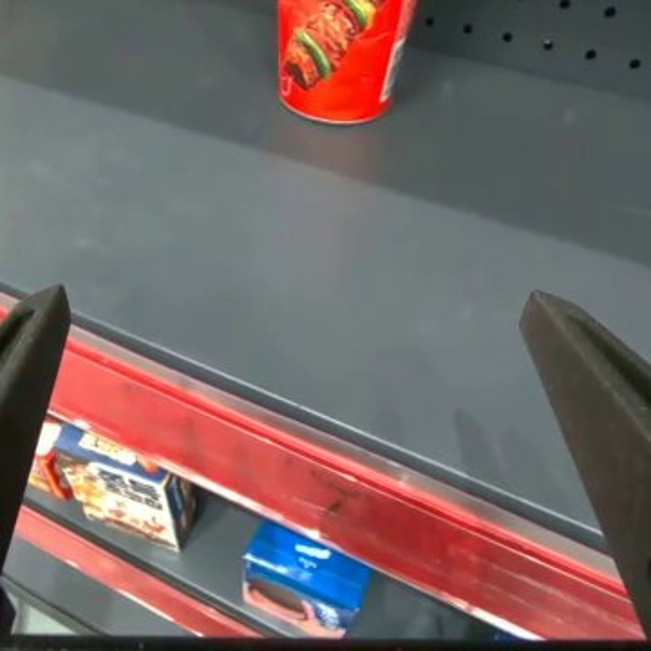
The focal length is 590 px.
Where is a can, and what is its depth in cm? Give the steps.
Position in the image: (339, 35)
Opposite edges: (279, 62), (398, 62)
Size in the image = 398 - 279 = 119 px
Actual size ~ 6.3 cm
Depth = focal length * actual size / size in the image = 590 * 6.3 / 119 = 31.2 cm
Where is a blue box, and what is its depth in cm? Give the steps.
Position in the image: (306, 581)
Opposite edges: (247, 554), (358, 610)
Size in the image = sqrt((358 - 247)**2 + (610 - 554)**2) = 124 px
Actual size ~ 9.1 cm
Depth = focal length * actual size / size in the image = 590 * 9.1 / 124 = 43.3 cm
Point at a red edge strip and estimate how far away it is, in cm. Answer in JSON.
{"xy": [487, 570], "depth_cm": 19.9}
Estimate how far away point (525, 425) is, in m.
0.212
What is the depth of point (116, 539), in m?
0.571
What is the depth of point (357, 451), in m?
0.207
